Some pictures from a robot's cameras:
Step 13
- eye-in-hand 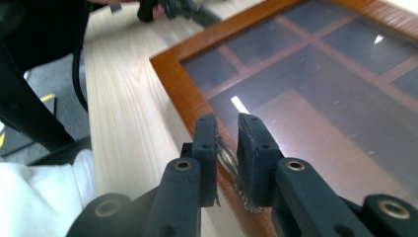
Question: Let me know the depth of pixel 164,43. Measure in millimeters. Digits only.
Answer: 317

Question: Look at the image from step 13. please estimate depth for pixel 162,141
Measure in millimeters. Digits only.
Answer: 223

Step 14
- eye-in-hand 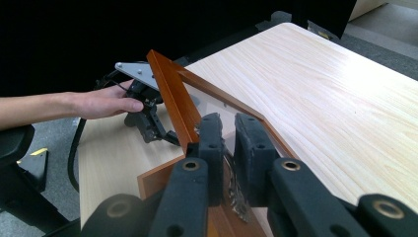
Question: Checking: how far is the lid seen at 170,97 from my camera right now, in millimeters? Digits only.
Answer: 160

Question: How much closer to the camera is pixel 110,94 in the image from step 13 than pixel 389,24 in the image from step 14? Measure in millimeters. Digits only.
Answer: 1263

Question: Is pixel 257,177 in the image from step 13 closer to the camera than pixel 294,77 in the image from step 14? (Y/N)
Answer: Y

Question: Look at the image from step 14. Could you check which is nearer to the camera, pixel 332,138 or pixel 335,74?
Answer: pixel 332,138

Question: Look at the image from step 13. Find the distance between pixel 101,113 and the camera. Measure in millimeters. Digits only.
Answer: 263

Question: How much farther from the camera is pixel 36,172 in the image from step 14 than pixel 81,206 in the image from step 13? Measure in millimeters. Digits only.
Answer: 1021

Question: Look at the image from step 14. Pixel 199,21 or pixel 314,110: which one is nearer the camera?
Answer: pixel 314,110

